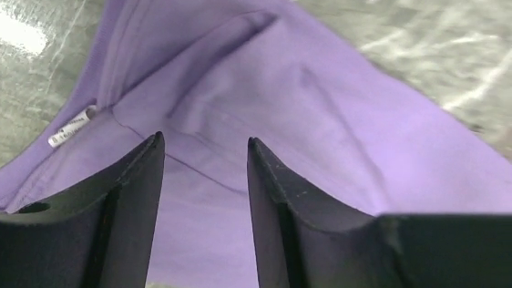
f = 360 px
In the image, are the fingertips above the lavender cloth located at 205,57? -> No.
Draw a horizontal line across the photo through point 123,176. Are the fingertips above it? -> Yes.
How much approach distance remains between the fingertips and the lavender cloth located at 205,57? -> I'd say 59mm.
